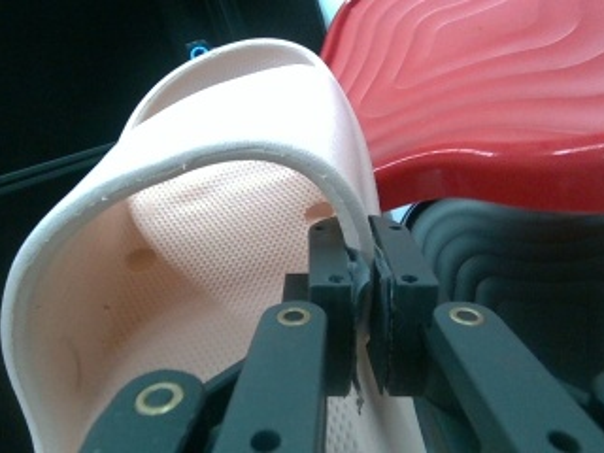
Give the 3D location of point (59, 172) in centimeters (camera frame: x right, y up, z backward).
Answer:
(-60.4, 13.5, -104.7)

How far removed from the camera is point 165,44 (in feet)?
4.393

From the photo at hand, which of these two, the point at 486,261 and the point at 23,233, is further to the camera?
the point at 23,233

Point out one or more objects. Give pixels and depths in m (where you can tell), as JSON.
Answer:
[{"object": "dotted insole", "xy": [204, 246]}, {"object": "black ribbed tier", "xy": [572, 284], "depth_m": 0.297}, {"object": "strap", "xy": [248, 116]}]

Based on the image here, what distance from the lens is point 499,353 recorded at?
6.1 centimetres

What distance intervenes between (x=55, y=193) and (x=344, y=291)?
3.743 ft

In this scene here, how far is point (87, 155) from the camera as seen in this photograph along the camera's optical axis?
3.614 ft

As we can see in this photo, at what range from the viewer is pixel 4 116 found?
98.9 cm

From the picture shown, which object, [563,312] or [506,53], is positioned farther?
[563,312]

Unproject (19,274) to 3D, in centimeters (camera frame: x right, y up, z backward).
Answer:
(-6.5, -1.1, -9.8)

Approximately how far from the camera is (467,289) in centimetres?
34.8

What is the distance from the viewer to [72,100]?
1.097 m

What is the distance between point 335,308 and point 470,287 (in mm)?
303

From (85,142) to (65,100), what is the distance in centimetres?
11.4

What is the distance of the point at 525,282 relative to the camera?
0.319m

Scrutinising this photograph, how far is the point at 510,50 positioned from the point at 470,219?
0.605ft

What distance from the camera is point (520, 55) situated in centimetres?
21.1

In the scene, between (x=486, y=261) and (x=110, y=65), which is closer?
(x=486, y=261)
